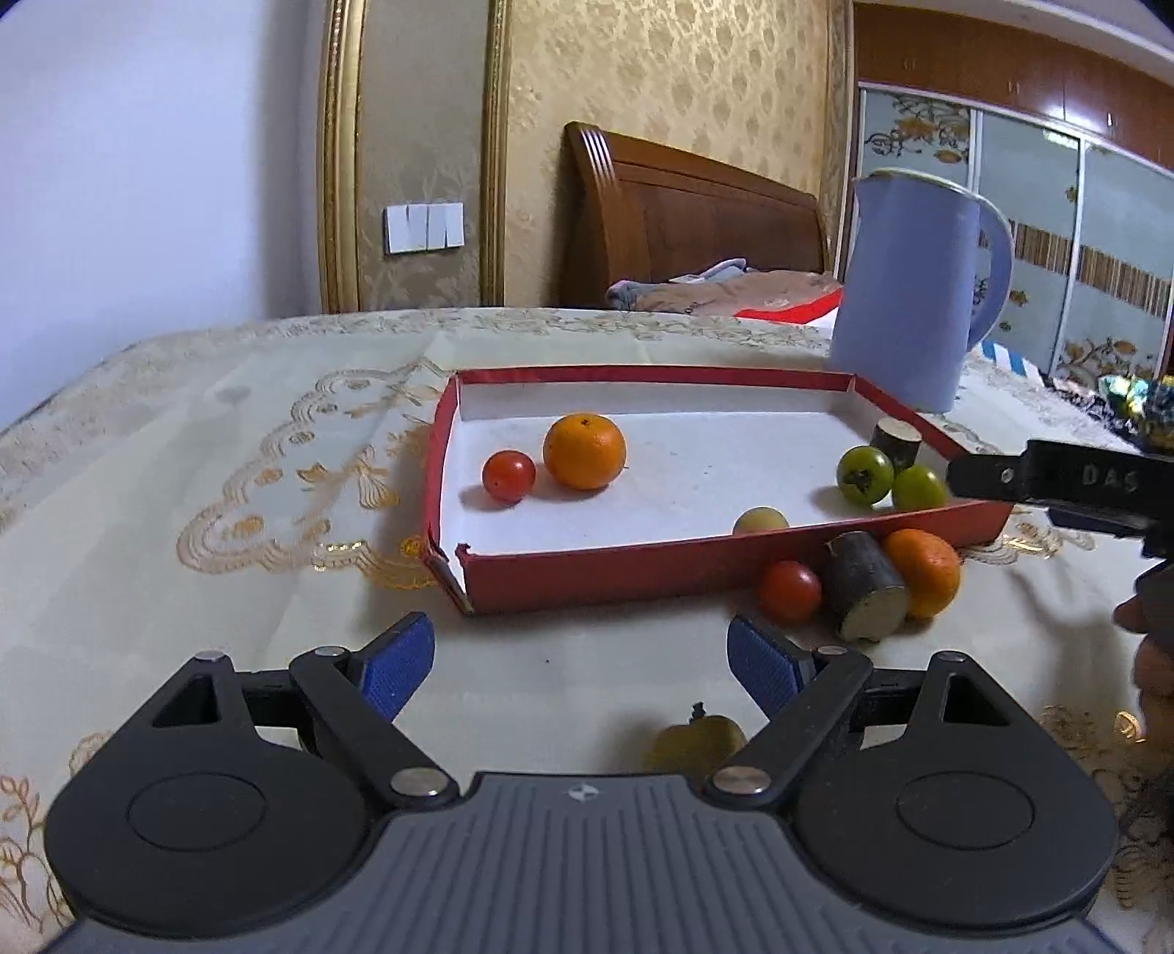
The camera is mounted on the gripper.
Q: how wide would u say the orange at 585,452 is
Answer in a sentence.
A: The span of the orange at 585,452 from edge to edge is 1.7 in.
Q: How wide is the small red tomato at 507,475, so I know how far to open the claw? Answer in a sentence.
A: In reality, the small red tomato at 507,475 is 1.1 in wide.
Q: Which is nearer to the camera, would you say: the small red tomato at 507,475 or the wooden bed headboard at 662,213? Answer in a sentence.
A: Of the small red tomato at 507,475 and the wooden bed headboard at 662,213, the one in front from the camera's view is the small red tomato.
